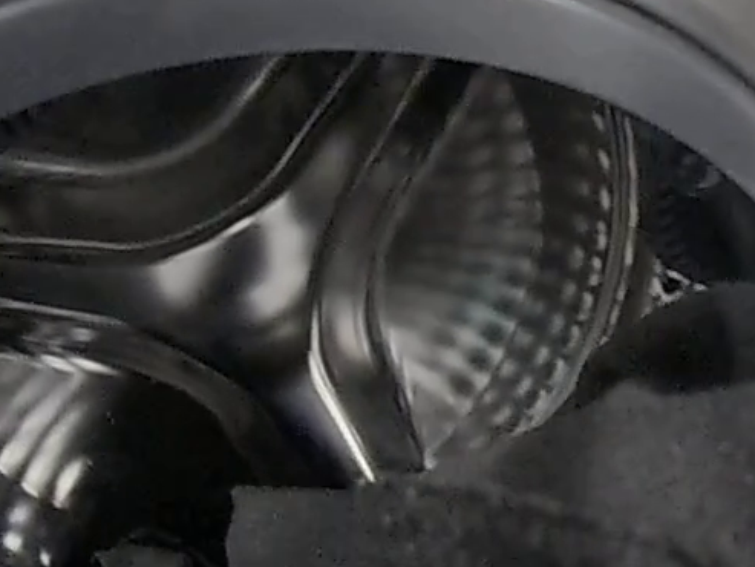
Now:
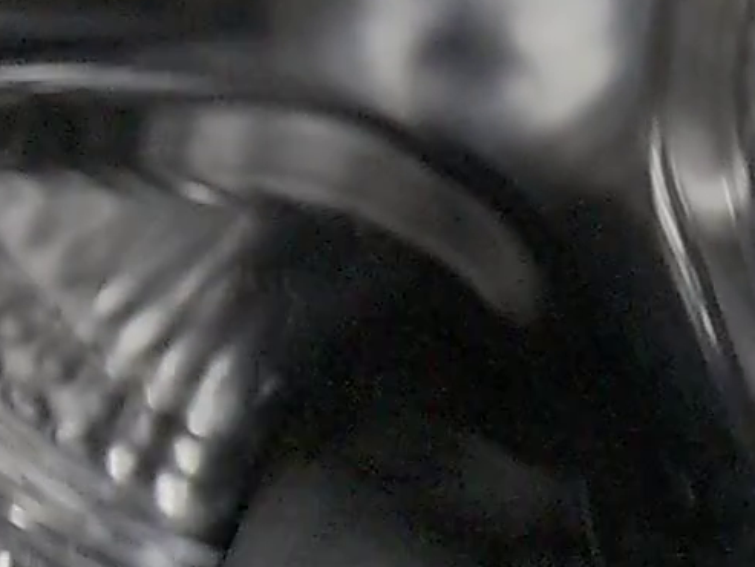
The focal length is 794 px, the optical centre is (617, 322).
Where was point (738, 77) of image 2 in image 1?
[357, 306]
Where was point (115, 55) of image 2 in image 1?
[2, 290]
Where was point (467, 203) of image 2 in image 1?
[206, 374]
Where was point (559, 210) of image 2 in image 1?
[257, 378]
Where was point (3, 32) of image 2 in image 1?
out of view
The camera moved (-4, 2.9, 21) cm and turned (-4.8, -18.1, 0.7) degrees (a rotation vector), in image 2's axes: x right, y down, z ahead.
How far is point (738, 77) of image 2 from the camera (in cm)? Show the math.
Same point in image 1: (357, 306)
Lens distortion: too large to triangulate
Depth by eye ≈ 22.8 cm
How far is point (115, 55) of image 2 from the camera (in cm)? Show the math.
Same point in image 1: (2, 290)
Lens distortion: too large to triangulate
Depth by eye ≈ 19.3 cm
